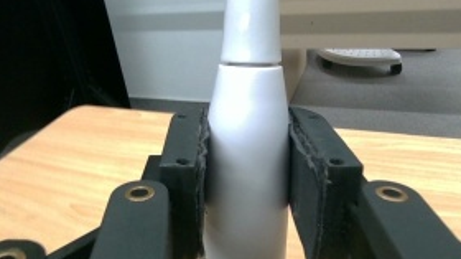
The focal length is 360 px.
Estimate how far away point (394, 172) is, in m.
0.325
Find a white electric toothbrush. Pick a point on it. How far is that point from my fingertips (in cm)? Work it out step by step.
Where the fingertips would meet: at (243, 134), depth ≈ 11.2 cm
White electric toothbrush: at (247, 111), depth ≈ 9.3 cm
Forward = object depth - fingertip depth = 9.3 - 11.2 = -1.9 cm
Right of the fingertips ≈ 0.0 cm
Down from the fingertips ≈ -0.7 cm
Total distance = sqrt(forward^2 + right^2 + down^2) = sqrt((-1.9)^2 + 0.0^2 + (-0.7)^2) = 2.0 cm
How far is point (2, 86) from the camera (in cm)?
131.5
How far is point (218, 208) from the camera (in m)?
0.096
